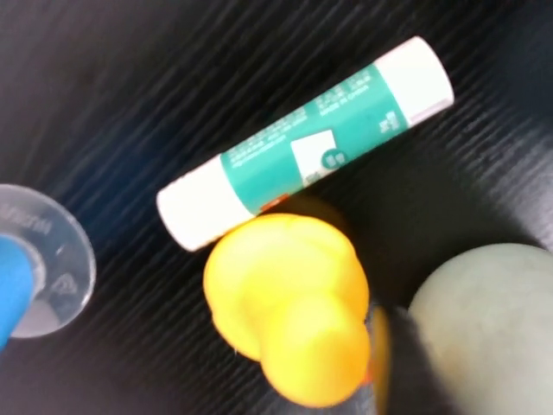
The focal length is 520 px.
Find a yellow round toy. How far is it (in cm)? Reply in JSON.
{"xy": [287, 289], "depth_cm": 14.1}
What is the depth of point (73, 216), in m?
0.17
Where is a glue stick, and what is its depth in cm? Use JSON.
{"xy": [403, 88], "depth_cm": 13.7}
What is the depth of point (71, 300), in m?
0.17
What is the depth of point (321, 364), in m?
0.13
